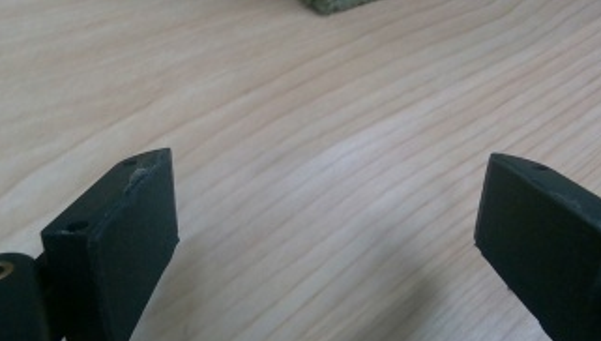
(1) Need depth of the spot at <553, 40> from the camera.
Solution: 17.6 centimetres
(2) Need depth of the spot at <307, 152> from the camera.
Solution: 13.0 centimetres
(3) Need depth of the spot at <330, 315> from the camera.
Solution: 10.5 centimetres
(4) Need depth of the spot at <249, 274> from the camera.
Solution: 10.8 centimetres
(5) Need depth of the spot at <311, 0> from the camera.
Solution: 16.3 centimetres
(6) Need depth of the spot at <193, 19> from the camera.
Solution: 15.6 centimetres
